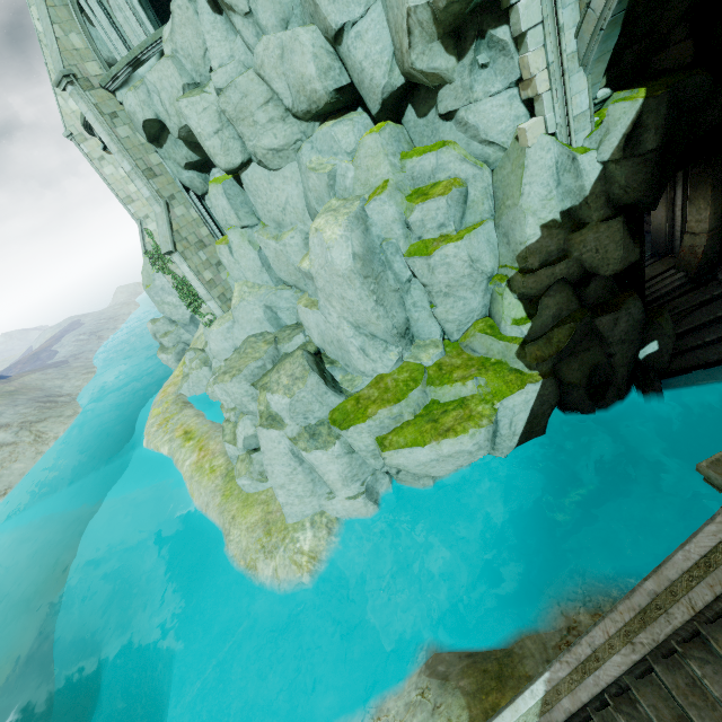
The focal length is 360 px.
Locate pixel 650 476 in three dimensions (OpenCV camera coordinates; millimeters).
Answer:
(7903, 3158, 9859)

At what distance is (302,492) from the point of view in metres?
12.2

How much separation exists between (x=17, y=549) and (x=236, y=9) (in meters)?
32.8

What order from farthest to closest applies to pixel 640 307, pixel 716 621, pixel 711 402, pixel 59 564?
pixel 59 564, pixel 711 402, pixel 640 307, pixel 716 621

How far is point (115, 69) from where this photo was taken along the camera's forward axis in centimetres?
1320

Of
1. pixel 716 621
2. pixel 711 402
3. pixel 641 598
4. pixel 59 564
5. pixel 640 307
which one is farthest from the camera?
pixel 59 564

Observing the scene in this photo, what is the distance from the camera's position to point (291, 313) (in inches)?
627

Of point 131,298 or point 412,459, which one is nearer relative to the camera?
point 412,459

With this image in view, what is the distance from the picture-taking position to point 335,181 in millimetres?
11562

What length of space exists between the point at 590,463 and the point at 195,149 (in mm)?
18302

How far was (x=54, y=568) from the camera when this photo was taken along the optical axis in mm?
23891

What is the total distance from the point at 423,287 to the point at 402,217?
2229mm

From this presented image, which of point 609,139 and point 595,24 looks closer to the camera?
point 595,24

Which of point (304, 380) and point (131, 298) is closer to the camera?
point (304, 380)

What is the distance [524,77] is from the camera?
8094 millimetres

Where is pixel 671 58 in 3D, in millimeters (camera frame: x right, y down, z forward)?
(7062, -6883, 8203)

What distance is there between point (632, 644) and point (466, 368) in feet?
24.4

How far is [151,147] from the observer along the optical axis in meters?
15.2

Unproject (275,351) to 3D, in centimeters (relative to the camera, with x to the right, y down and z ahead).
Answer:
(-344, -39, 1456)

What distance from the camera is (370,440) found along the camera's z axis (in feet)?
36.3

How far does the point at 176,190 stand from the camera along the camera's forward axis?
16016mm

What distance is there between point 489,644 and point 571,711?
151 inches

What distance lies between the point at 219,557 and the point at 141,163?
16161 millimetres
